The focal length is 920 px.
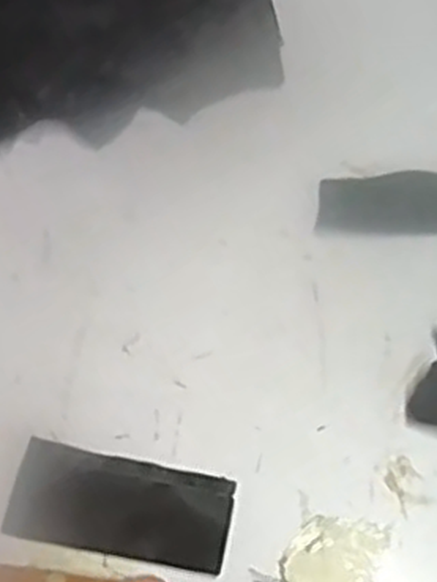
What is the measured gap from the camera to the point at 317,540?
464mm

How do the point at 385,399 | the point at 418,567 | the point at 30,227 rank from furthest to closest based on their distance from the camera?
the point at 30,227
the point at 385,399
the point at 418,567

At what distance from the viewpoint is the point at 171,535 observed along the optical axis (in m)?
0.461

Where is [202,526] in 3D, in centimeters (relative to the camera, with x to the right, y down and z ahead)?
(-0.8, 12.1, 46.4)

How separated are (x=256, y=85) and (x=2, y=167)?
175 mm

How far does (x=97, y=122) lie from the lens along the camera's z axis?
610 mm

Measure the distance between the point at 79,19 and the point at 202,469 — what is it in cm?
30.6

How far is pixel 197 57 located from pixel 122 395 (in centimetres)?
24.4

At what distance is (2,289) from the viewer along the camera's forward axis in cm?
54.7

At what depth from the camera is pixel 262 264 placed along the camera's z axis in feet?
1.823

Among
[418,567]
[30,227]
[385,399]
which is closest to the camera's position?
[418,567]

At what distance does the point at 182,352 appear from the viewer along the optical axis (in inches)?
20.57

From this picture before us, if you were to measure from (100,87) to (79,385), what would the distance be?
0.209 metres

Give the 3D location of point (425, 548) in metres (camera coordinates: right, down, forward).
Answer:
(0.105, 0.131, 0.463)

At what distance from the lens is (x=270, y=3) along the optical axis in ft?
2.162

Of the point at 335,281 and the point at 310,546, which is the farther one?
the point at 335,281

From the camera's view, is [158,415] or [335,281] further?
[335,281]

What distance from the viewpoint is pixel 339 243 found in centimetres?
56.6

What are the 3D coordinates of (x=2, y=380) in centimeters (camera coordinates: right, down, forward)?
(-12.3, 5.1, 51.2)

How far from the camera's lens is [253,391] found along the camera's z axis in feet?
1.675

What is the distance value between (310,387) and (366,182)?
5.58 inches

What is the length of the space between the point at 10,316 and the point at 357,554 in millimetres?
240

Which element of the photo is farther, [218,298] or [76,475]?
[218,298]
